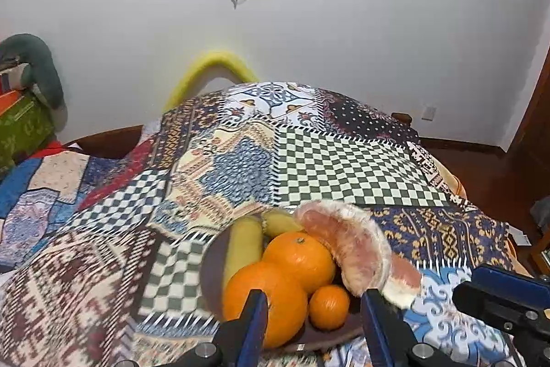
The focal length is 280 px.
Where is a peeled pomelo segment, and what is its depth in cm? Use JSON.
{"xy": [357, 243], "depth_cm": 23.0}
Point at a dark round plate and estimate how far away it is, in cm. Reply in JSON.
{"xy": [309, 338], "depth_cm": 21.3}
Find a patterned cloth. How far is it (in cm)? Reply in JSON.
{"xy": [102, 286], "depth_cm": 20.9}
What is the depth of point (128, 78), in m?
1.001
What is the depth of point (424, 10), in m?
1.071
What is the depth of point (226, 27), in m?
0.992
